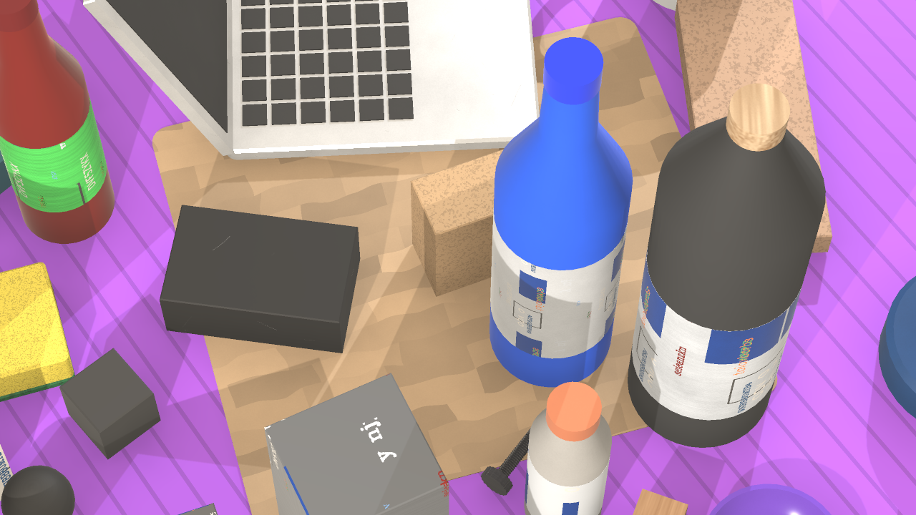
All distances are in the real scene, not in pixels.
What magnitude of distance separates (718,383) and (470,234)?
0.181 m

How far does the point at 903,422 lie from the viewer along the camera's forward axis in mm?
1381

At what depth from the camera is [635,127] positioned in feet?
4.863

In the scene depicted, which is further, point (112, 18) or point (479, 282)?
point (479, 282)

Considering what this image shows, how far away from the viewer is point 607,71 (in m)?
1.503

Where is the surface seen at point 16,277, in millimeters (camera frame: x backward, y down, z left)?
(-1390, 12, 271)

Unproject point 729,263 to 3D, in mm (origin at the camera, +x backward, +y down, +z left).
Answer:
(-1171, 3, -140)

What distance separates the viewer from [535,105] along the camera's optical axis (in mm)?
1476

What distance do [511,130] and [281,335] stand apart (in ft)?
0.681

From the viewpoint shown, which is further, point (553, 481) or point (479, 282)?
point (479, 282)

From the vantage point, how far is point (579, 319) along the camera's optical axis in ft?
4.318

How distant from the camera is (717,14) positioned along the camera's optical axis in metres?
1.500

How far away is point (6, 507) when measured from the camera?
1.317m

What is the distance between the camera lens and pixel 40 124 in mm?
1318

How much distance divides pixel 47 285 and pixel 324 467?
1.029 feet

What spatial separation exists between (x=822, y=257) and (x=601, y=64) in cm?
34.6

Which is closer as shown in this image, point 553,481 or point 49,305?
point 553,481
